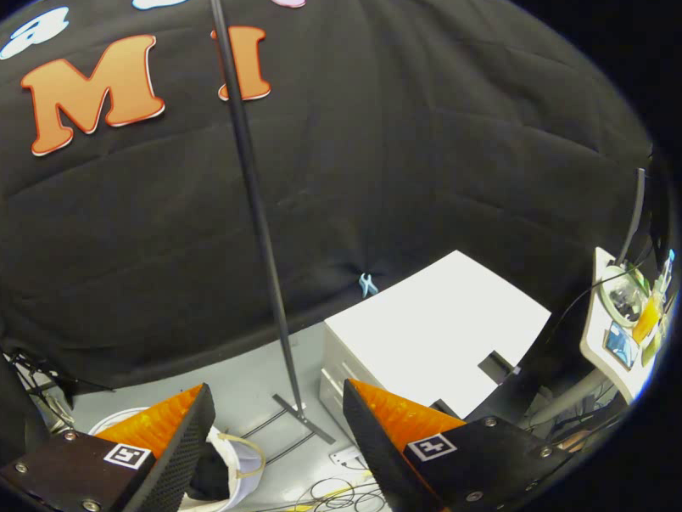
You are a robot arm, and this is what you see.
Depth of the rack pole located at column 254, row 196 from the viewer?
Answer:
The camera is 0.325 m from the rack pole located at column 254, row 196.
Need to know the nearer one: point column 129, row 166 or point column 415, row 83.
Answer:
Should be point column 129, row 166.
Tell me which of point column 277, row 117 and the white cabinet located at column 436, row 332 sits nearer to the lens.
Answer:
The white cabinet located at column 436, row 332, by the look of it.
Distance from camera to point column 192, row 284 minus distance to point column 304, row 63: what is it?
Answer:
Roughly 0.176 m farther from the camera.
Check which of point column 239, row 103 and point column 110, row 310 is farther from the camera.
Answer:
point column 110, row 310
